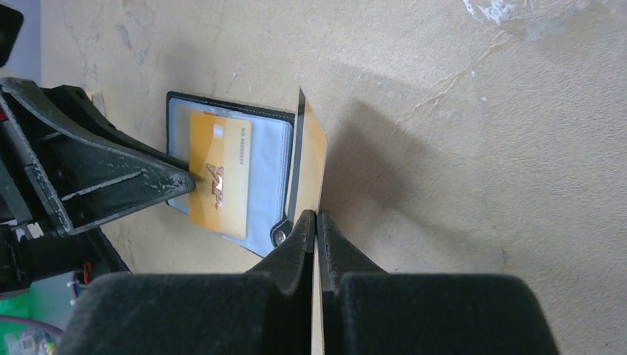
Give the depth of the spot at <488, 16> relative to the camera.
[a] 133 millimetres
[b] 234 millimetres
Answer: [a] 133 millimetres
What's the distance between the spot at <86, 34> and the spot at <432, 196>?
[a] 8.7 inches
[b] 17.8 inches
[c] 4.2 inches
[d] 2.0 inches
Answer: [b] 17.8 inches
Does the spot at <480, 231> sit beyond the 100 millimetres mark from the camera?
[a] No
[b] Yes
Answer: [b] Yes
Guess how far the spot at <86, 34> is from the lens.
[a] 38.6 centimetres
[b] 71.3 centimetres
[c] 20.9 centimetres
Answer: [a] 38.6 centimetres
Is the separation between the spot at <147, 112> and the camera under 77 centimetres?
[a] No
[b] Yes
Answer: [b] Yes
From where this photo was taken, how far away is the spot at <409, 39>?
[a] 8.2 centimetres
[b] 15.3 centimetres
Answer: [b] 15.3 centimetres
